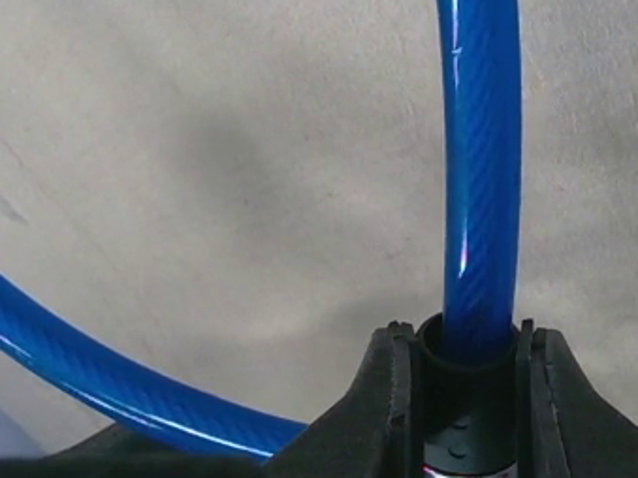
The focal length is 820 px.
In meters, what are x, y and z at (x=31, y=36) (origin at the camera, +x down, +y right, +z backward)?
(-0.066, -0.091, -0.285)

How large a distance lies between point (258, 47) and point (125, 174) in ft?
0.364

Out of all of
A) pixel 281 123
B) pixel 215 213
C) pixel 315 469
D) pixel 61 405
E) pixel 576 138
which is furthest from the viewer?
pixel 61 405

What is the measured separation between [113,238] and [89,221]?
0.012 meters

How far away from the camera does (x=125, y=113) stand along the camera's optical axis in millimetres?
282

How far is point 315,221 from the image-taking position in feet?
0.835

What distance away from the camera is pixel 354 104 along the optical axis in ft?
0.682

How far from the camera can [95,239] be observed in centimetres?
36.9

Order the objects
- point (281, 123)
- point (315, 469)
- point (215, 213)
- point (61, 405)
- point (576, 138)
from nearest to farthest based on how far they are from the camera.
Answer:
1. point (315, 469)
2. point (576, 138)
3. point (281, 123)
4. point (215, 213)
5. point (61, 405)

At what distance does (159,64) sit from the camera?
0.250 meters

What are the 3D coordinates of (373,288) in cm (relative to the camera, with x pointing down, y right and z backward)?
(1.6, 1.8, -26.1)

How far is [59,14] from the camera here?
26.4cm

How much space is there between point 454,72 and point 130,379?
0.100m

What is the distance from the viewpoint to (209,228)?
30.0cm

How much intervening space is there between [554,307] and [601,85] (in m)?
0.075

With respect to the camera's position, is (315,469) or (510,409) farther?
(510,409)

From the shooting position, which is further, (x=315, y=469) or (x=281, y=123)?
(x=281, y=123)

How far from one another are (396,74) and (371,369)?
0.088 meters

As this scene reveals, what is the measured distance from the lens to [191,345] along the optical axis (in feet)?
1.266

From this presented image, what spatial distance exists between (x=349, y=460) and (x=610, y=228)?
111 millimetres

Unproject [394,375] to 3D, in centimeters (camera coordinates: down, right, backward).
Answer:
(2.0, 1.2, -12.3)

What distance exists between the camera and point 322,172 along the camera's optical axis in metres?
0.236
